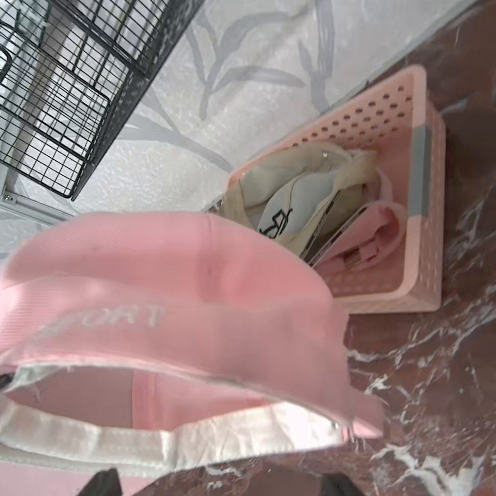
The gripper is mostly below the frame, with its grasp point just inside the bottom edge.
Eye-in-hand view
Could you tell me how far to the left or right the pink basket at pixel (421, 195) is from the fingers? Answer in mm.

167 right

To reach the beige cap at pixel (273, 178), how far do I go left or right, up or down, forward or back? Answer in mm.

72 right / 8 up / 415 forward

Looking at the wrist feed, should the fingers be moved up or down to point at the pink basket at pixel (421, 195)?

up

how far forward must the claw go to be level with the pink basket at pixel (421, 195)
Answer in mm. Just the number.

224

